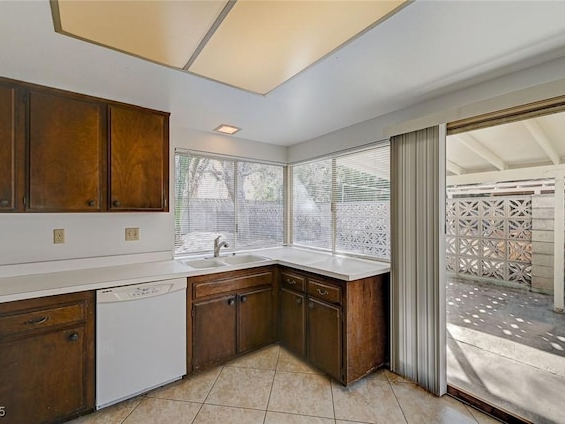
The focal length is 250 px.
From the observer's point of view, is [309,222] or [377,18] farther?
[309,222]

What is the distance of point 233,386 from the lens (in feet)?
6.56

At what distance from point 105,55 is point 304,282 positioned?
2.21m

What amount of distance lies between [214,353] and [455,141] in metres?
3.00

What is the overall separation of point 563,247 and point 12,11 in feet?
12.8

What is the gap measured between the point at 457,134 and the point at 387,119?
599 mm

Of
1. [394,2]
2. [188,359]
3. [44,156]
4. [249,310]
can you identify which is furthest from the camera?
[249,310]

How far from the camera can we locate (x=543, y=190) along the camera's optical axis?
7.56ft

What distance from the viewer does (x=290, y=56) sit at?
1374 mm

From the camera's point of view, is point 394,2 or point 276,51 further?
point 276,51

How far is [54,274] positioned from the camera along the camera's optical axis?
182 centimetres

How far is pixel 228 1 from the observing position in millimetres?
974

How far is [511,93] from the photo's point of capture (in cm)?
157

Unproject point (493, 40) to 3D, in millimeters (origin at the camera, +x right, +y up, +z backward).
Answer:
(1093, 893, -1367)

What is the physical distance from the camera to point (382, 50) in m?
1.41

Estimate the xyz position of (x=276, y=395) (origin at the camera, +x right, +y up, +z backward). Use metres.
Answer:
(-0.05, -1.42, -1.92)

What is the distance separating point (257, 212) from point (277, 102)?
61.7 inches

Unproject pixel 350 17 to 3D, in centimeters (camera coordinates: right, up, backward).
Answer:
(29, 84, -110)

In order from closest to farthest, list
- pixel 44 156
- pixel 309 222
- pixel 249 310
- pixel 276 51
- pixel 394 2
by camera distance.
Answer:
pixel 394 2
pixel 276 51
pixel 44 156
pixel 249 310
pixel 309 222

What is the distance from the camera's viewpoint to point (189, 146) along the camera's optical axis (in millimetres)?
2668

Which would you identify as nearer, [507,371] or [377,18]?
[377,18]

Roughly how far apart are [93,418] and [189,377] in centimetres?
68

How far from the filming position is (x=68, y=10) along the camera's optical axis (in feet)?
3.23
